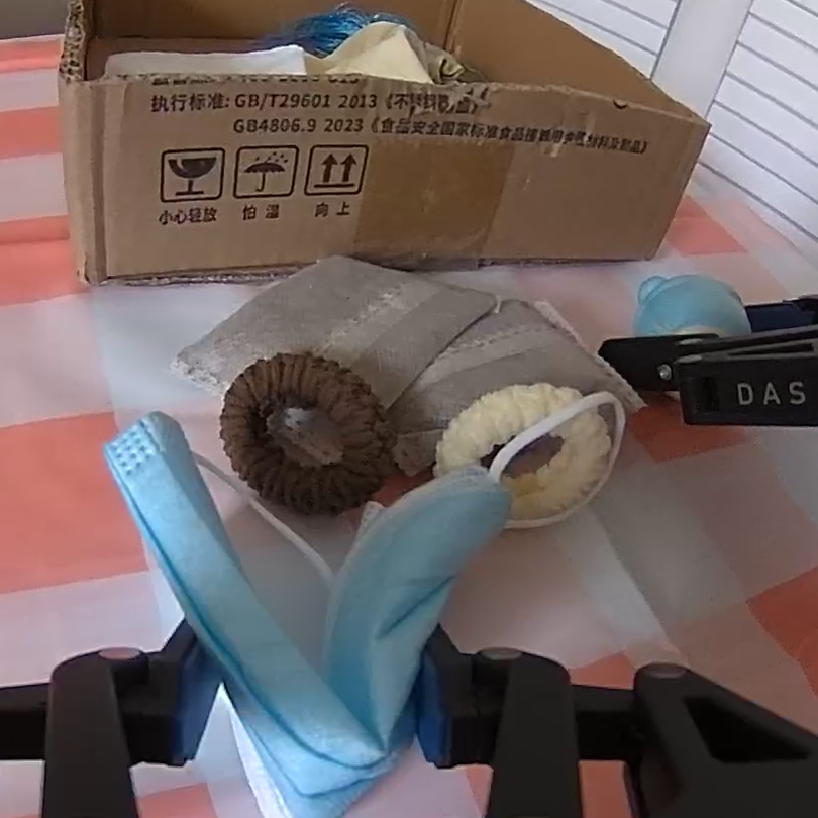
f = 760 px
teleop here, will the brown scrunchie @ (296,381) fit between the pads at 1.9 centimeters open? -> no
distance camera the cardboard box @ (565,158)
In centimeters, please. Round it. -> 26
